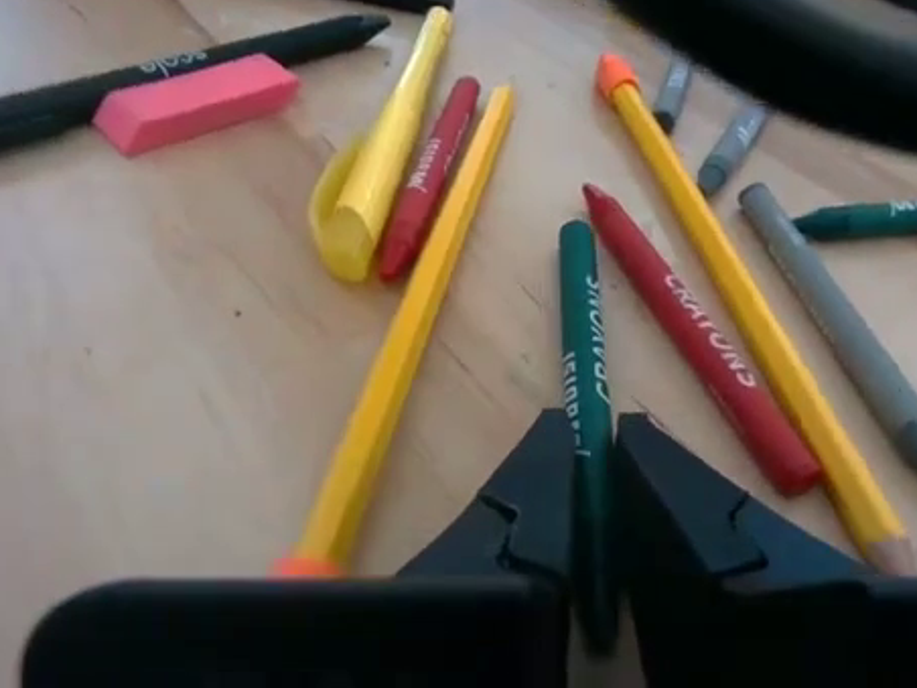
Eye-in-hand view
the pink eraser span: 5 cm
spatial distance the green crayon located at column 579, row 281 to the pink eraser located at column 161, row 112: 11 cm
